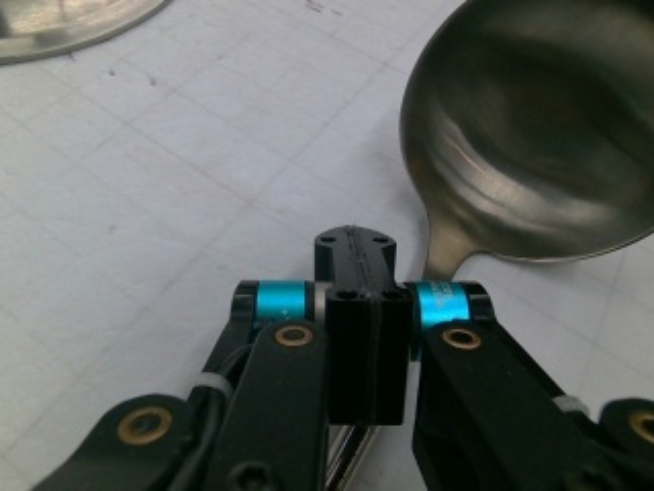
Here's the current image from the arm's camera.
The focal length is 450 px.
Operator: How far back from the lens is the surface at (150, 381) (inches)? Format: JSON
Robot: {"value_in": 3.8}
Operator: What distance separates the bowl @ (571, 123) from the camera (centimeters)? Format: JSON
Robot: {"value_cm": 10.4}
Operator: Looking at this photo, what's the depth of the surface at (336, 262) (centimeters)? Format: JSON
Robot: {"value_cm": 8.5}
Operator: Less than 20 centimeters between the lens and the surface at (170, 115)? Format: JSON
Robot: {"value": true}
